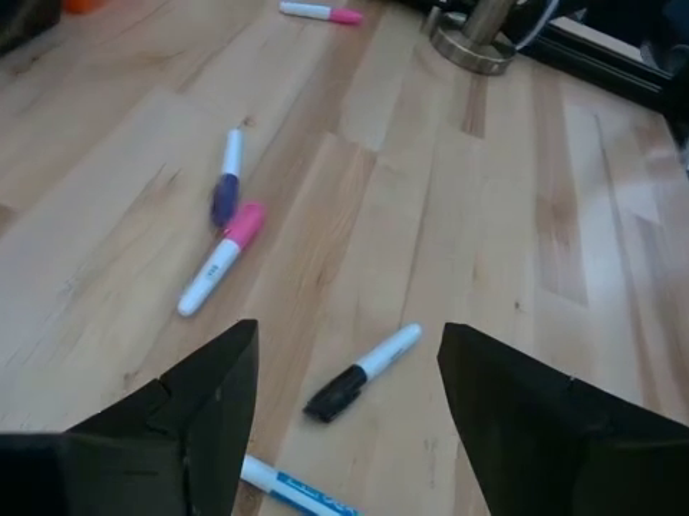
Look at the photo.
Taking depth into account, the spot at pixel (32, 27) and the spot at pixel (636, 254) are 50.0 cm apart.
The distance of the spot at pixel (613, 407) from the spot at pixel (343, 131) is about 33.3 cm.
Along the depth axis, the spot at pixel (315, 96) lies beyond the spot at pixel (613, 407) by 32.4 cm.
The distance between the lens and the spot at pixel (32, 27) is 31.7 cm.
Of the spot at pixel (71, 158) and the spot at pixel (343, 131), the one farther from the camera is the spot at pixel (343, 131).
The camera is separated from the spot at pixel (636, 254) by 40.0 cm.
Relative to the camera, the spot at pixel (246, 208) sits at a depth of 28.2 cm.
